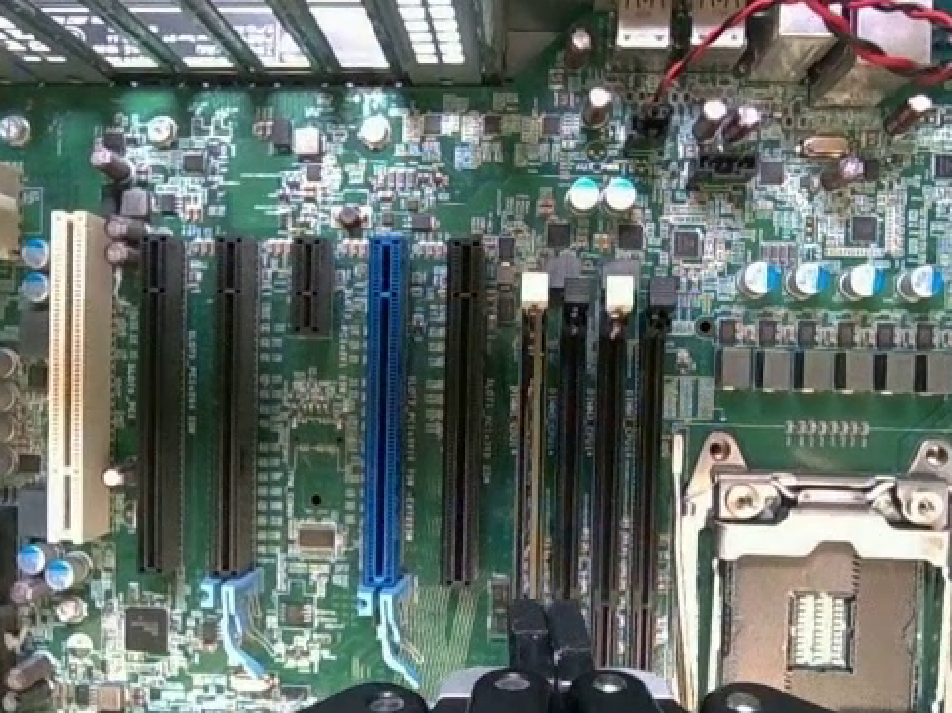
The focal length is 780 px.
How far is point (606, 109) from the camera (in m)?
0.20
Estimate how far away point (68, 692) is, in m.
0.21
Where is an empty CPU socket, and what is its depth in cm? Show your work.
Location: (824, 601)
Edges: (717, 571), (946, 582)
Apparent size = √((946 - 717)² + (582 - 571)²) = 229 px
Real size ≈ 6.0 cm
Depth = focal length · real size / apparent size = 780 · 6.0 / 229 = 20.4 cm
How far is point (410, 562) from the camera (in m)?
0.21
